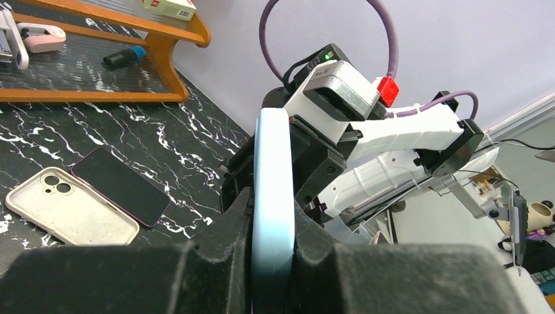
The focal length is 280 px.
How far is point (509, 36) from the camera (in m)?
0.597
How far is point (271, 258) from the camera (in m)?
0.079
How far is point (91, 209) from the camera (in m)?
0.397
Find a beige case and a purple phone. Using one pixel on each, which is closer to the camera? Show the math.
Beige case: pixel (74, 214), depth ≈ 37.8 cm
Purple phone: pixel (101, 170), depth ≈ 43.7 cm
Comparison: 37.8 < 43.7
Closer: beige case
